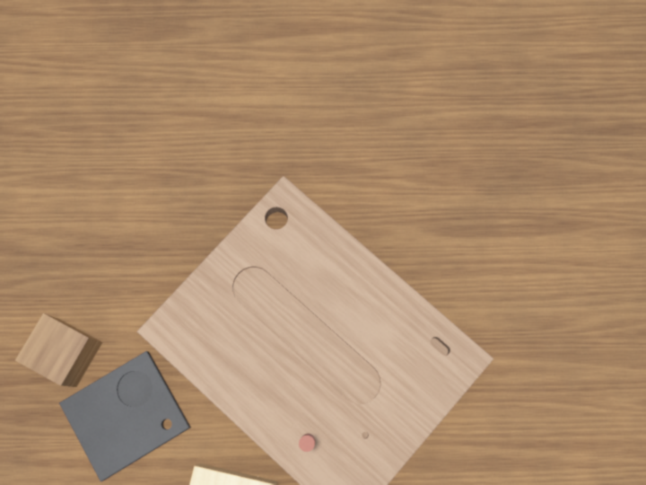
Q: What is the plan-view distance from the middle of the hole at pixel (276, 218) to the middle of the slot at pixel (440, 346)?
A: about 16.2 cm
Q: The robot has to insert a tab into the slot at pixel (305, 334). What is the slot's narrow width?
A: about 3.2 cm
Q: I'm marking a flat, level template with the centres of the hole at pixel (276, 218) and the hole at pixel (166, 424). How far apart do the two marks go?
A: about 17.9 cm
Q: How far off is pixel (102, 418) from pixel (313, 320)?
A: about 17.7 cm
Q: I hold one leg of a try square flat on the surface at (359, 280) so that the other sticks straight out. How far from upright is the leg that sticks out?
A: about 0°
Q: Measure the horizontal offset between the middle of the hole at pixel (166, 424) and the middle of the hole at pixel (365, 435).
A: about 15.1 cm
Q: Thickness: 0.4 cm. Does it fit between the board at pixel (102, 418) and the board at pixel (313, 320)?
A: yes
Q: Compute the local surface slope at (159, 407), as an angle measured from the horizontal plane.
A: about 0°
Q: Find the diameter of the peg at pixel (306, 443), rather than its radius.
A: about 1.1 cm
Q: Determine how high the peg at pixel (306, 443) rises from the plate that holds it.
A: about 5.4 cm
